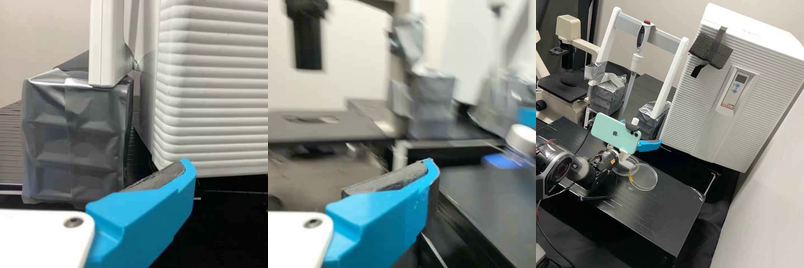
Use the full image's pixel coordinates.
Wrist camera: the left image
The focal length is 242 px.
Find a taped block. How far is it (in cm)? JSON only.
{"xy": [75, 140], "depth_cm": 21.1}
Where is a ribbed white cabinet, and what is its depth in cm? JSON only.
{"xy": [236, 83], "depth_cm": 18.2}
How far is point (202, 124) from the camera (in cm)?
19.1
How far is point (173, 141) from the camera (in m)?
0.19
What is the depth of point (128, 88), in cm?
20.1
